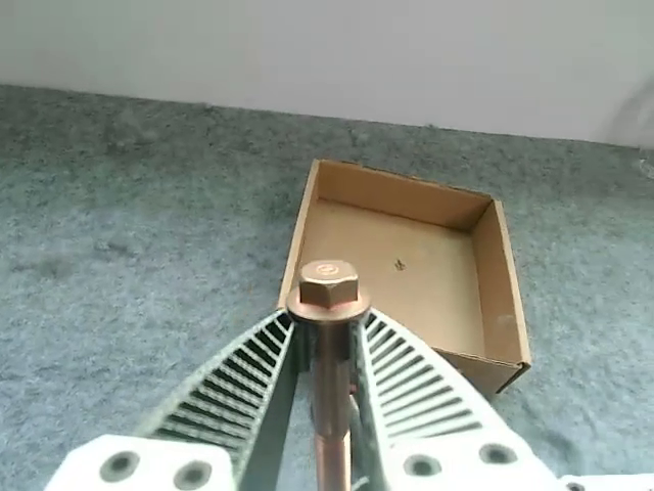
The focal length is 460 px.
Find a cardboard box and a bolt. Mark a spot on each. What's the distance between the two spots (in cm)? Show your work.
Cardboard box: at (409, 277), depth: about 35.3 cm
Bolt: at (327, 283), depth: about 11.0 cm
Gap in the image plane: about 6.4 cm
Depth gap = 35.3 - 11.0 = 24.3 cm
Straight-line distance = sqrt(gap in the image plane^2 + depth gap^2) = sqrt(6.4^2 + 24.3^2) = 25.1 cm
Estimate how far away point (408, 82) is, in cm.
47.9
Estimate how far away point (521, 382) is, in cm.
30.7
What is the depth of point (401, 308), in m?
0.33
